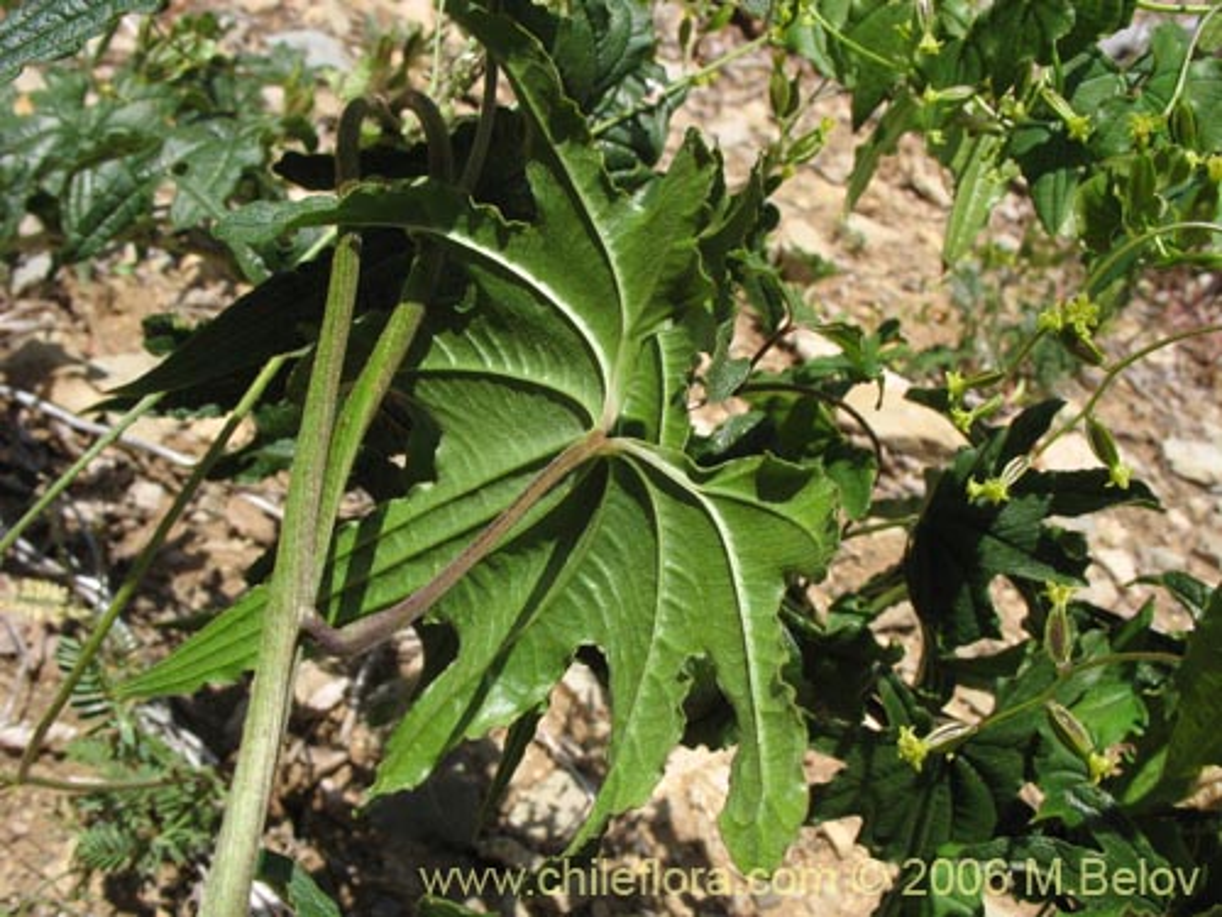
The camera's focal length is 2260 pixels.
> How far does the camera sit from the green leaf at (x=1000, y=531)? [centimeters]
around 29.9 cm
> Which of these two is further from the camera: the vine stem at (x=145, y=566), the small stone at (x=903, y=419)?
the small stone
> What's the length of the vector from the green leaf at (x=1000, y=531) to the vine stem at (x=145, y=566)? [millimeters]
around 115 mm
